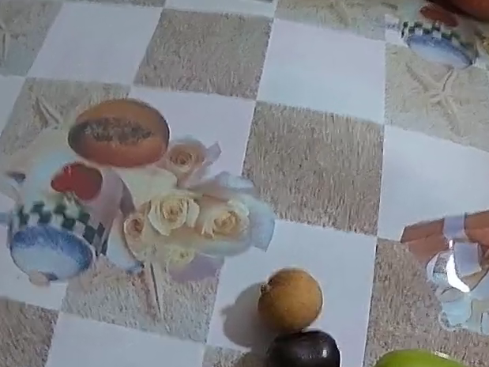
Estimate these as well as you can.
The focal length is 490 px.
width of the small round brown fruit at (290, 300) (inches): 1.0
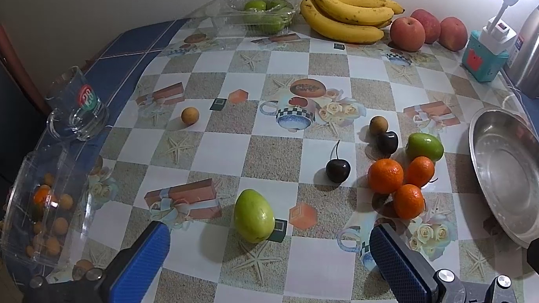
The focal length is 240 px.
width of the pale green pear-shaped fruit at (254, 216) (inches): 1.5
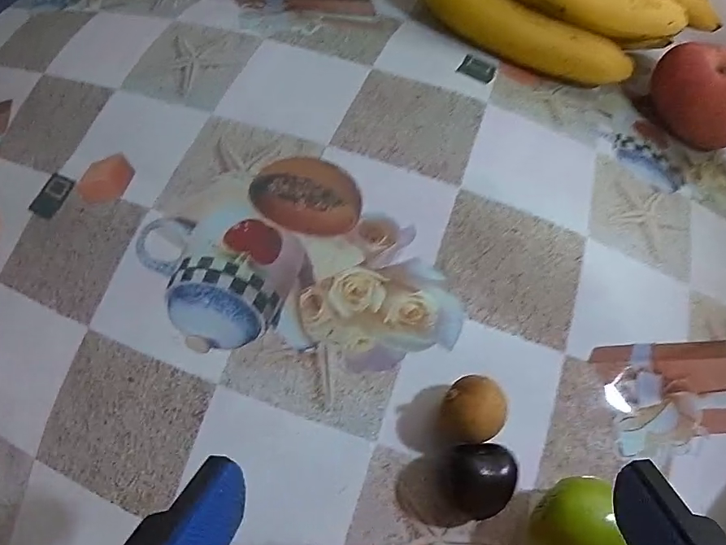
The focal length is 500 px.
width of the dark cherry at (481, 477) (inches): 1.0
